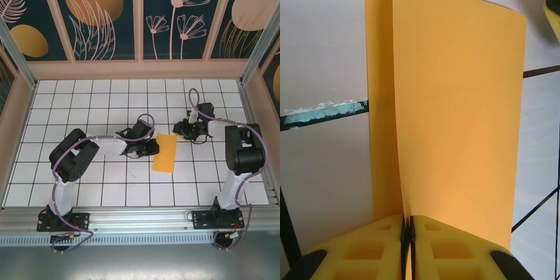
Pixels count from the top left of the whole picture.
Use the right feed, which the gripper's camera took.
> Of the sheet at x=453, y=116 and point x=342, y=218, which one is farther from the camera?
sheet at x=453, y=116
> Of point x=530, y=107 and point x=448, y=168, which one is farther from the camera?
point x=530, y=107
> Of point x=495, y=249 and point x=543, y=31, which one is farther from the camera?
point x=543, y=31
> What depth does the camera see point x=443, y=97 at in centimetres? Digits only.
10.1
> What's the camera depth reading for point x=374, y=129 in centimetres? Digits only.
8.1
